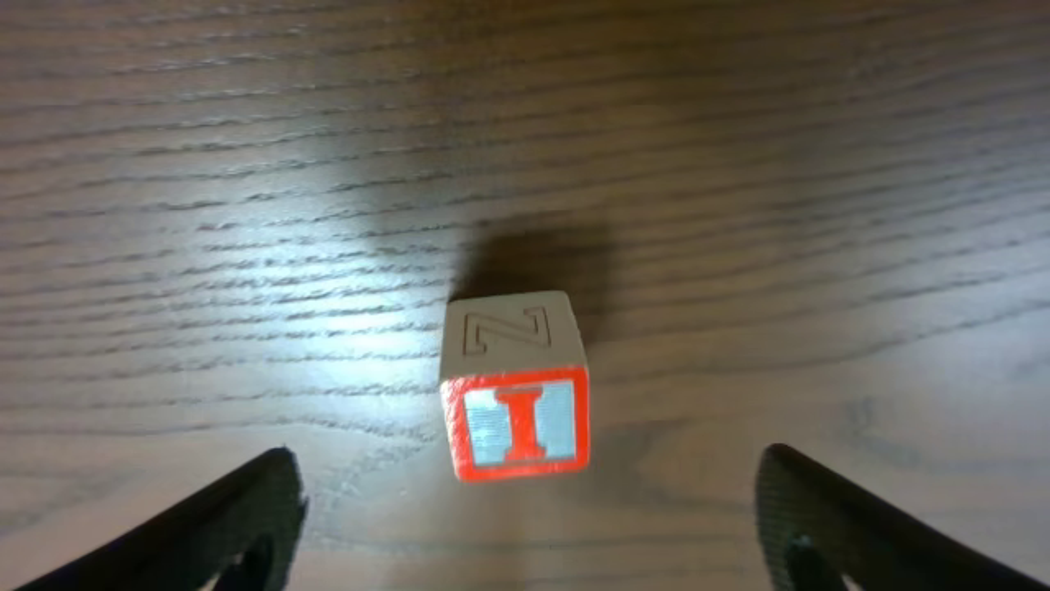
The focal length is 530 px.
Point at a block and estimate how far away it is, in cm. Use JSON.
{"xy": [515, 388], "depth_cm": 10.7}
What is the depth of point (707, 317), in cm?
13.7
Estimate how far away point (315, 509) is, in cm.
16.3
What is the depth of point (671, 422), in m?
0.155
